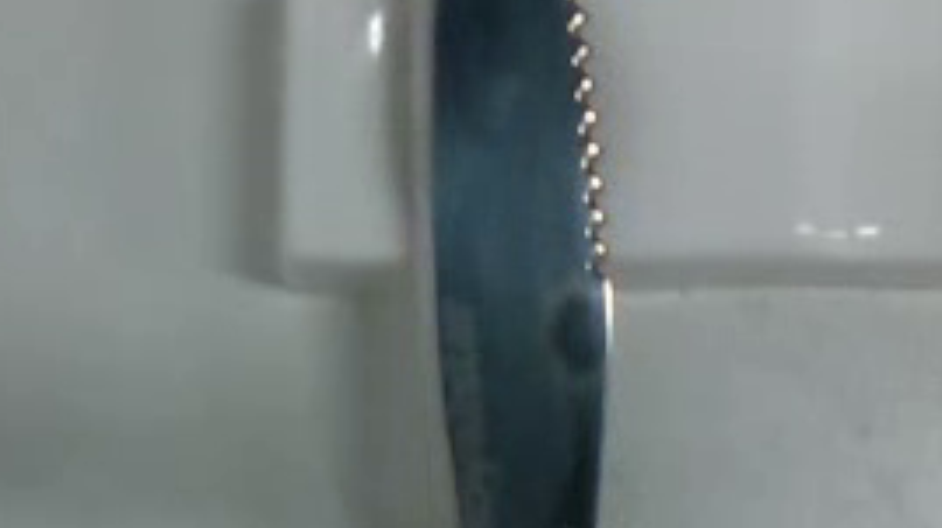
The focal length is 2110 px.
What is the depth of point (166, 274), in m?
0.221
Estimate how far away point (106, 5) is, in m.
0.223
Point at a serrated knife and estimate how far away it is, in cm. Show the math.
Position in the image: (506, 298)
Endpoints: (428, 150), (593, 141)
Apparent size = √((593 - 428)² + (150 - 141)²) = 165 px
Physical size ≈ 1.4 cm
Depth = focal length · physical size / apparent size = 2110 · 1.4 / 165 = 17.9 cm
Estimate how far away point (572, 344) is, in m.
0.184
